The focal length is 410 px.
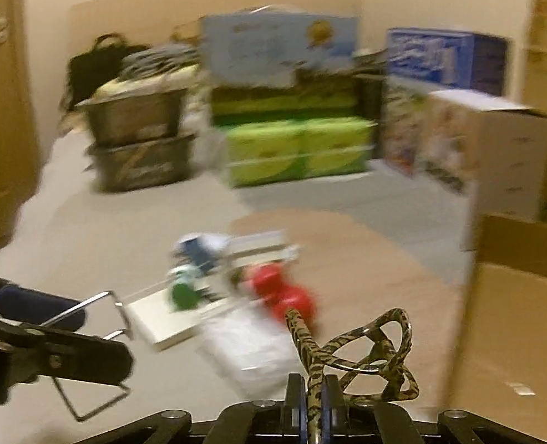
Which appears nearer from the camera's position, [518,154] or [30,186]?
[518,154]

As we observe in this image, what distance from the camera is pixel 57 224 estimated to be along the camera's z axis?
0.601 meters

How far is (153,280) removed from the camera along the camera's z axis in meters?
0.438

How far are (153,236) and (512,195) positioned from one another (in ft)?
1.536

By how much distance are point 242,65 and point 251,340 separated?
51.7 centimetres

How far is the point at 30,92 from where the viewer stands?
1537 millimetres

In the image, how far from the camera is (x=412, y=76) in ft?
2.150

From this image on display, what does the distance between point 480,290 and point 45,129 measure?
180.5 cm

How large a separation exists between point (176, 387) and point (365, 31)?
195.3cm

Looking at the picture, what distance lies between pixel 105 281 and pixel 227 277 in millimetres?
141

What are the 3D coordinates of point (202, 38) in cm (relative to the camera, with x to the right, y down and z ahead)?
(-12.1, -30.9, 64.1)

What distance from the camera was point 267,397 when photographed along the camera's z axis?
283mm

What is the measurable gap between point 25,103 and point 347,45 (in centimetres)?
149.2

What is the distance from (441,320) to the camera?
35.8 cm

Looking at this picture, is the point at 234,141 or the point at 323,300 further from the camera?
the point at 234,141

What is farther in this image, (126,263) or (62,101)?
(62,101)

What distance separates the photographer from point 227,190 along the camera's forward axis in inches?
26.93

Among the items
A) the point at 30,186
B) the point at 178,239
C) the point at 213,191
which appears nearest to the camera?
the point at 178,239

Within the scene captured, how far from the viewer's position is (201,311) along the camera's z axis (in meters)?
0.382

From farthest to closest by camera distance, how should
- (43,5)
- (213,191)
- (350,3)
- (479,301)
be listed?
1. (350,3)
2. (43,5)
3. (213,191)
4. (479,301)

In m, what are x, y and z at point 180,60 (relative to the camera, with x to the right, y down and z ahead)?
(-0.312, -0.544, 1.292)

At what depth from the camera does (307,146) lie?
2.297 ft

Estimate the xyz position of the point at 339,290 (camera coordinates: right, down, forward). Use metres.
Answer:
(0.067, 0.069, 0.412)
